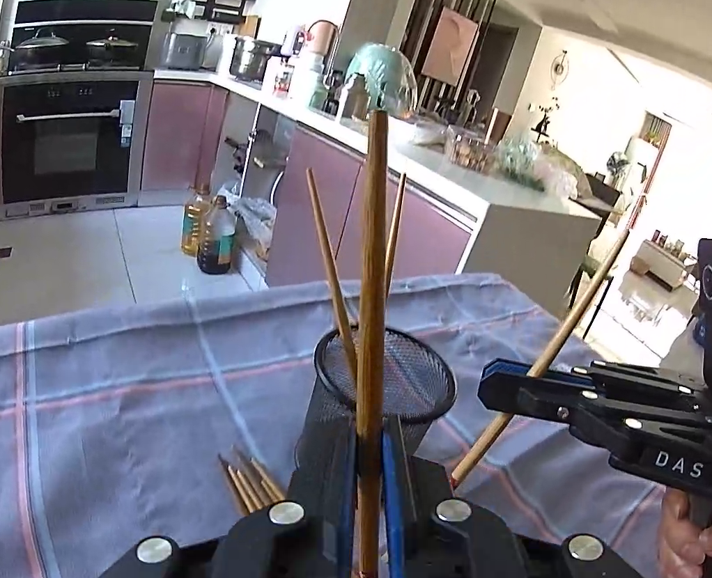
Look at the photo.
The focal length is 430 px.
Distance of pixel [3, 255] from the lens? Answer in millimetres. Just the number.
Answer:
1453
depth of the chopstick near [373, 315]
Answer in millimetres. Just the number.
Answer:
105
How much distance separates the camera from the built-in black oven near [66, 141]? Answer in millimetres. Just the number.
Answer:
1721
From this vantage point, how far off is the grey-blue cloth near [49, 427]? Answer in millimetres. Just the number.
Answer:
231
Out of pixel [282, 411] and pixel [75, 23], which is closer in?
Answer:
pixel [282, 411]
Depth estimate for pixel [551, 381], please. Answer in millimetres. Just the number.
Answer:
168
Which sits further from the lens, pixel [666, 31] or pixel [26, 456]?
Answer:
pixel [666, 31]
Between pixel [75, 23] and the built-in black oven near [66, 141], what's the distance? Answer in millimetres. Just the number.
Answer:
713
